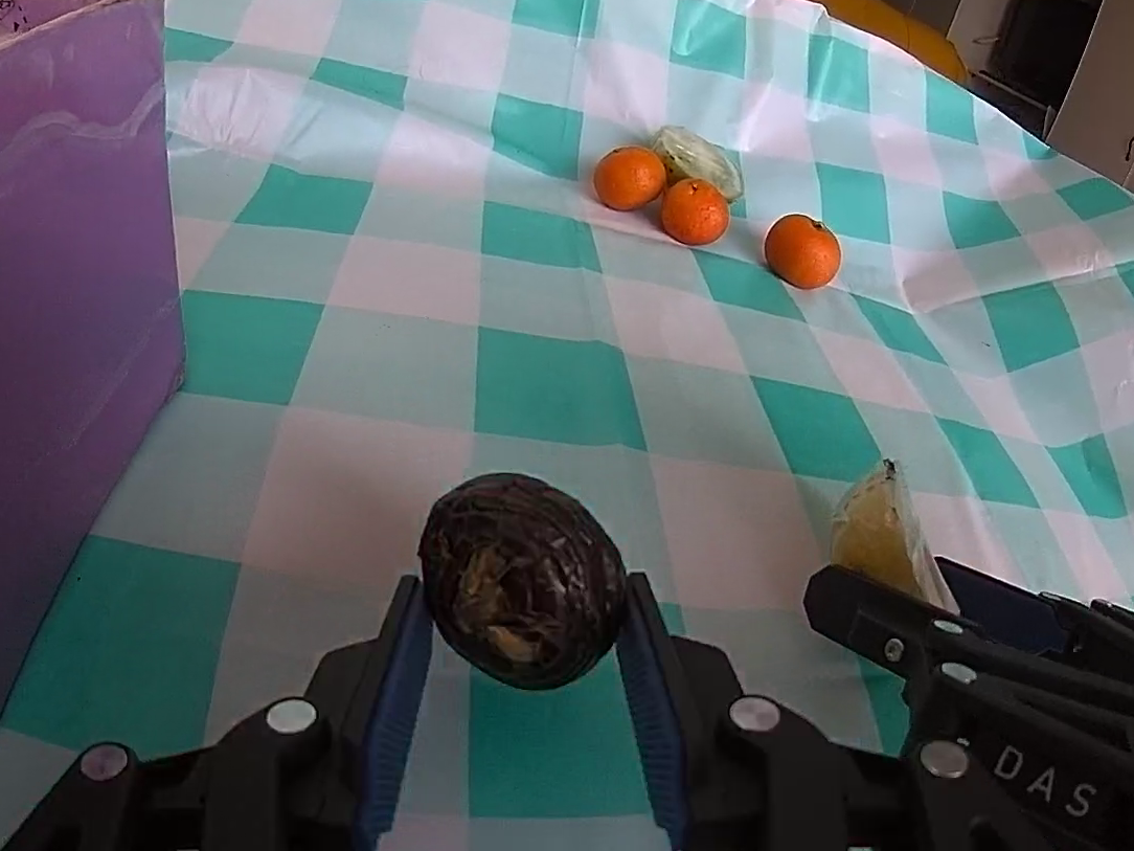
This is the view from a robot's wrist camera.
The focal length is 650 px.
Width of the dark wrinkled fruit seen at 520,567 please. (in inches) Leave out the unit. 1.6
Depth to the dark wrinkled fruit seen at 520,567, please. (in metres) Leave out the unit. 0.105
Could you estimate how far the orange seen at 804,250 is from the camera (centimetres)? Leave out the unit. 32.7
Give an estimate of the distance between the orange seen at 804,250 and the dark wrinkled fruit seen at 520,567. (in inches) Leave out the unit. 11.8
